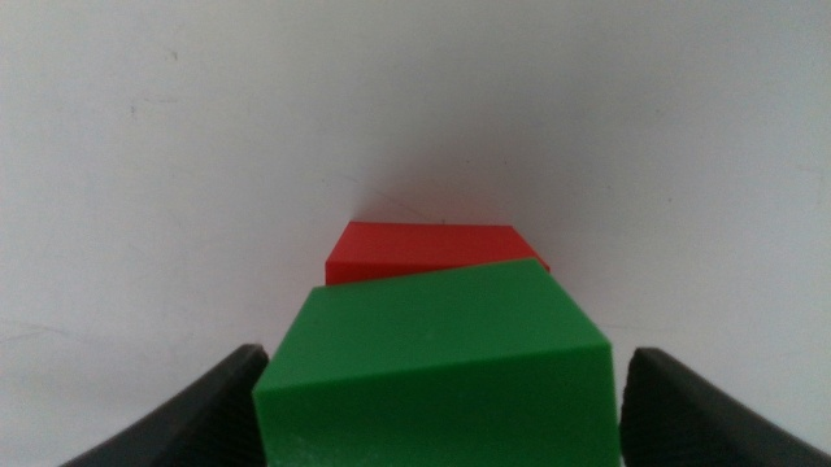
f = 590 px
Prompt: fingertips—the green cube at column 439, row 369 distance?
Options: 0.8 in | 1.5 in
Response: 1.5 in

